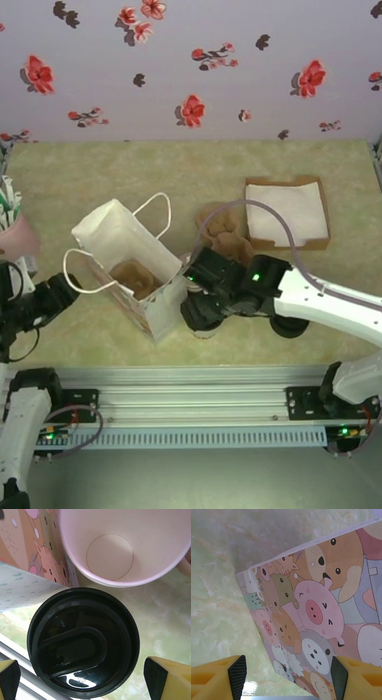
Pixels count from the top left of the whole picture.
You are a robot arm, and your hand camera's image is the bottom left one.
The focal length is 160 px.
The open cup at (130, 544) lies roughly 174mm from the fingertips.
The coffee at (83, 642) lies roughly 18mm from the fingertips.
